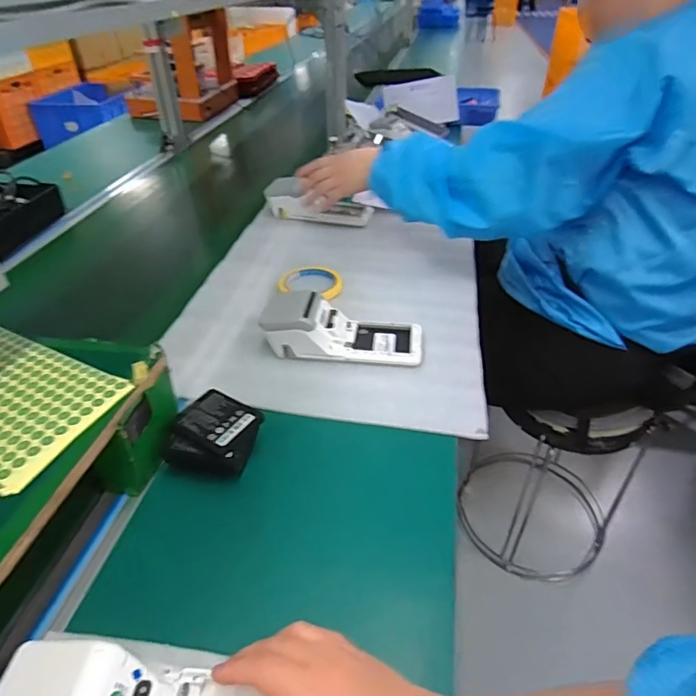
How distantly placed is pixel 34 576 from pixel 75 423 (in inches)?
5.66

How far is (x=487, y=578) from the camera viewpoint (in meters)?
1.236

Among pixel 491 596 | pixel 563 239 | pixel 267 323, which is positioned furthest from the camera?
pixel 491 596

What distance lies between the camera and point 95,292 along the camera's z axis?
1.002 m

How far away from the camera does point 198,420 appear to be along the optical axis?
48.9cm

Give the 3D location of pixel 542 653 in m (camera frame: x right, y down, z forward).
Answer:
(0.463, 0.729, 1.178)

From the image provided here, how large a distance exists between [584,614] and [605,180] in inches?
40.42

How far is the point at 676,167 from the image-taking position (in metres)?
0.636

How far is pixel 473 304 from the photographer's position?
72.2cm

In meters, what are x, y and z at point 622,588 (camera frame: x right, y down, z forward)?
(0.654, 0.573, 1.176)

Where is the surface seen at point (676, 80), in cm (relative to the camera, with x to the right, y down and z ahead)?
(40.1, -32.6, 60.1)

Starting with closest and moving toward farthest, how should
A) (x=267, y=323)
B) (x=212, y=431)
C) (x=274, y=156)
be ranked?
(x=212, y=431)
(x=267, y=323)
(x=274, y=156)

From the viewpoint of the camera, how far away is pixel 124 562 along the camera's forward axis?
0.438 metres

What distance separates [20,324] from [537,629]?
4.275 feet

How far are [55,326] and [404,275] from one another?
0.642 meters

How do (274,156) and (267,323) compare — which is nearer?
(267,323)

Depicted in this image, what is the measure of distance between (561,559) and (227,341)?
1043mm

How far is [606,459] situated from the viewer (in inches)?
56.82

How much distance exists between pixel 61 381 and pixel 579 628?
49.78 inches

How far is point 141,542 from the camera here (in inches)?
17.77

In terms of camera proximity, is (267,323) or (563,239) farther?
(563,239)

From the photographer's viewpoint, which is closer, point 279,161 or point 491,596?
point 491,596

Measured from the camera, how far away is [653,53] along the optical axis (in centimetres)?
64.9
